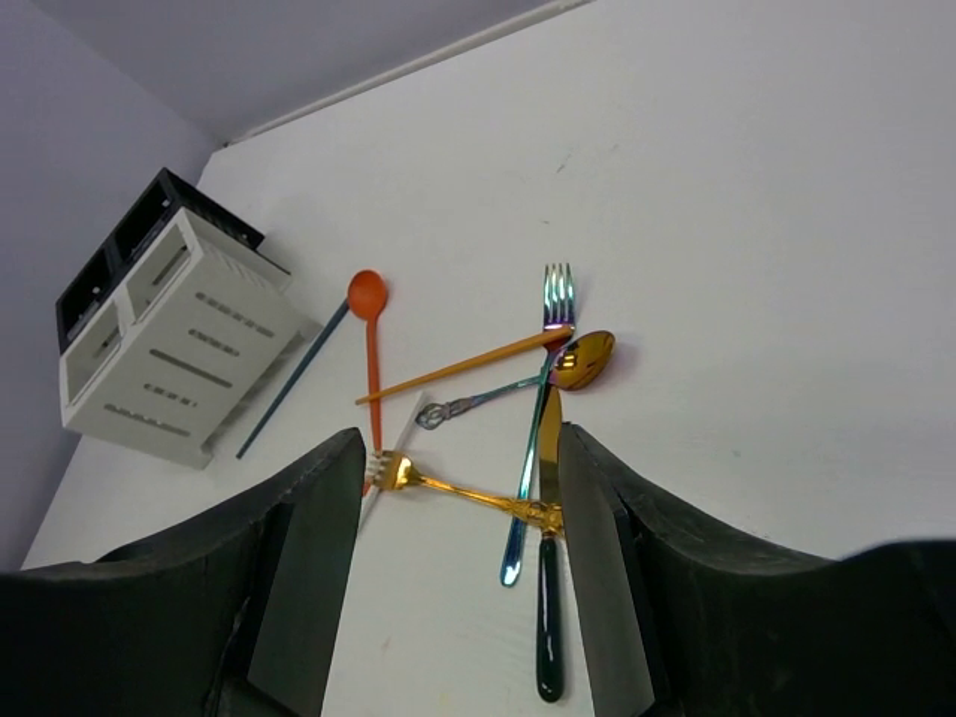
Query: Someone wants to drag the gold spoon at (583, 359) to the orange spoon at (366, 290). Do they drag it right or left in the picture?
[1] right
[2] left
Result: 2
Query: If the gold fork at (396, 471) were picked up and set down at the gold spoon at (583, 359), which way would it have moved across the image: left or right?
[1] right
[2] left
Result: 1
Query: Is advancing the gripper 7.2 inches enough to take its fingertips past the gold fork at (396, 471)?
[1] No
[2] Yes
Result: 2
